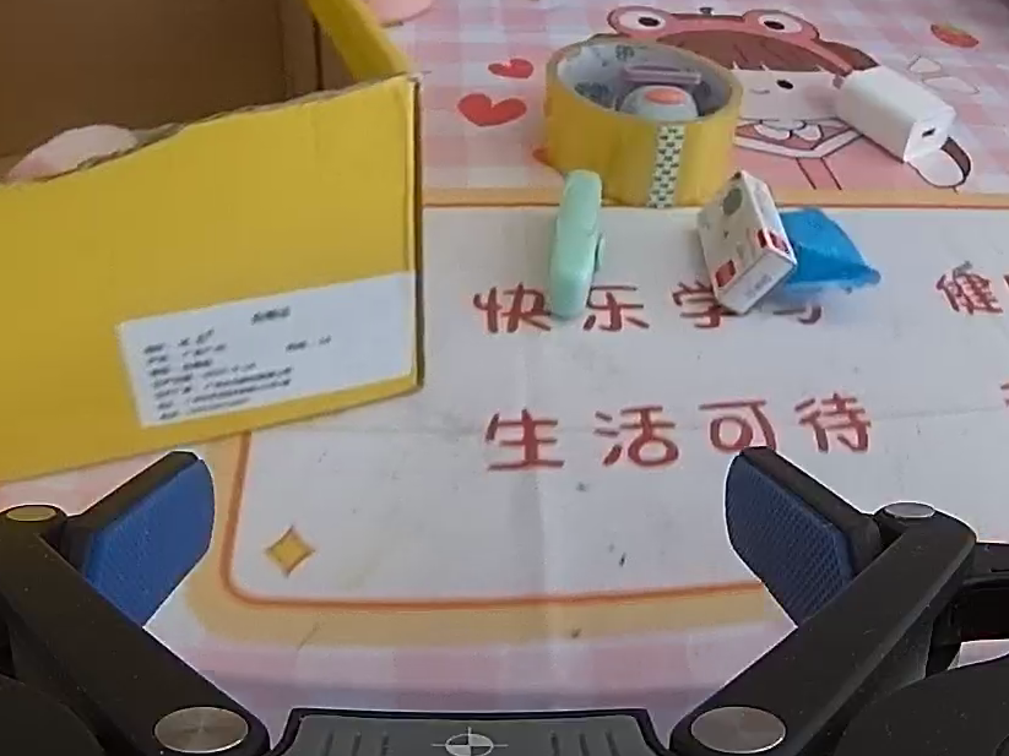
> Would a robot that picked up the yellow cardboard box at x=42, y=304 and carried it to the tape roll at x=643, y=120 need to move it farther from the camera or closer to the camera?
farther
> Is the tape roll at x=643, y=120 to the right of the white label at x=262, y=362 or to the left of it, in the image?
right
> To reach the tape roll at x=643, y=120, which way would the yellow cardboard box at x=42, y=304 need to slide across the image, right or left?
right
